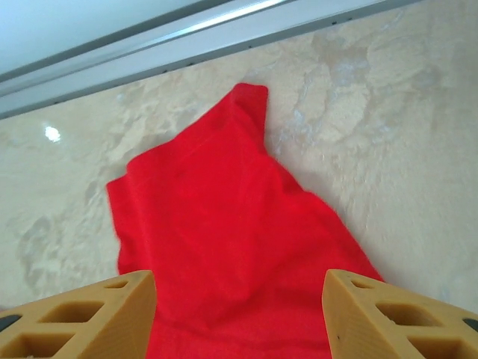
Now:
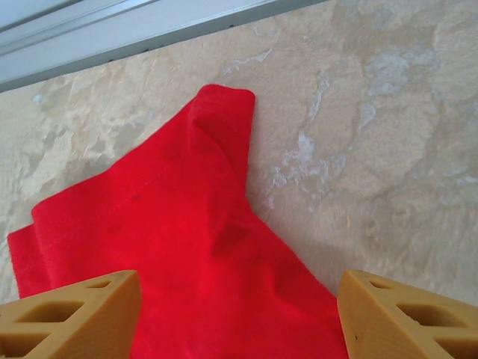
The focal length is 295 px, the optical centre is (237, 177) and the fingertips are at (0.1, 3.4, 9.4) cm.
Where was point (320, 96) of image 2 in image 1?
[306, 88]
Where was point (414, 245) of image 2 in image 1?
[359, 167]
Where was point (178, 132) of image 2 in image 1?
[220, 112]
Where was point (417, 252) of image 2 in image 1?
[361, 170]
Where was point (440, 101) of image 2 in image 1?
[370, 87]
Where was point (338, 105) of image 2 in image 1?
[316, 92]
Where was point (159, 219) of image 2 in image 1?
[208, 166]
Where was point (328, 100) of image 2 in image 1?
[311, 90]
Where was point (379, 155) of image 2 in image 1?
[339, 119]
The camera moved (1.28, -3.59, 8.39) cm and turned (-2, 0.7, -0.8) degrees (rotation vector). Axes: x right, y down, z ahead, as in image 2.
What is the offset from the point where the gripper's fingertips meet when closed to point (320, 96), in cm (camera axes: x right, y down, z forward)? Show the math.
Same point in image 1: (306, 88)
Lens distortion: small
Corrected for the turn = (306, 88) rotated by (2, -0.7, 0.8) degrees = (304, 78)
Disparity in y = 78 − 96 = -18 px
Pixels from centre = 78 − 177 = -99 px
Depth = (focal length × move down − pixels from centre × move ahead) ÷ disparity = (295 × (-3.59) − (-99) × 8.39) ÷ (-18) = (-1059.05 − (-830.61)) ÷ (-18) = -228.44 ÷ (-18) = 12.7 cm
Right of the camera = (x − centre x) × depth ÷ focal length = (320 − 237) × 12.7 ÷ 295 = 3.6 cm
Down from the camera = (y − centre y) × depth ÷ focal length = (96 − 177) × 12.7 ÷ 295 = -3.5 cm
Offset = (right, down, depth) − fingertips = (3.6, -3.5, 12.7) − (0.1, 3.4, 9.4) = (3.5, -6.9, 3.3) cm
Between the fingers? no
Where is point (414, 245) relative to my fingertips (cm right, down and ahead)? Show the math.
Same point in image 1: (359, 167)
Lens distortion: small
Corrected for the turn = (359, 167) rotated by (2, -0.7, 0.8) degrees = (355, 158)
Disparity in y = 158 − 245 = -87 px
Pixels from centre = 158 − 177 = -19 px
Depth = (focal length × move down − pixels from centre × move ahead) ÷ disparity = (295 × (-3.59) − (-19) × 8.39) ÷ (-87) = (-1059.05 − (-159.41)) ÷ (-87) = -899.64 ÷ (-87) = 10.3 cm
Right of the camera = (x − centre x) × depth ÷ focal length = (414 − 237) × 10.3 ÷ 295 = 6.2 cm
Down from the camera = (y − centre y) × depth ÷ focal length = (245 − 177) × 10.3 ÷ 295 = 2.4 cm
Offset = (right, down, depth) − fingertips = (6.2, 2.4, 10.3) − (0.1, 3.4, 9.4) = (6.1, -1.0, 0.9) cm
Between the fingers? no
